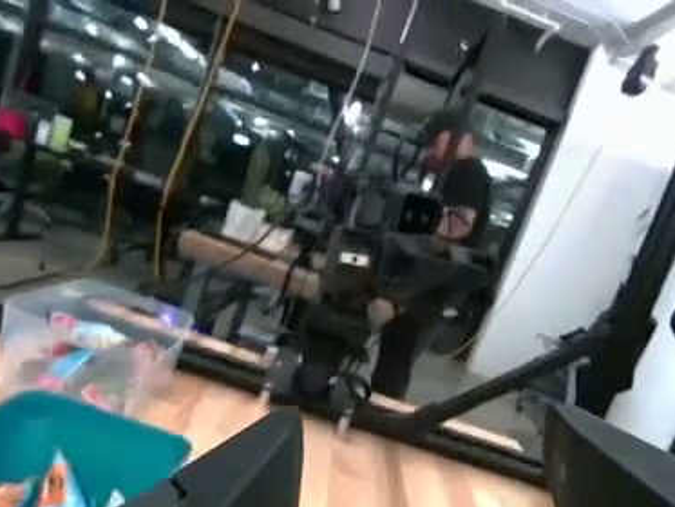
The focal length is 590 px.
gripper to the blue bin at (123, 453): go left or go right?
Left.
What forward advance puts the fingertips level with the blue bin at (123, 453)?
Close to 27.6 cm.
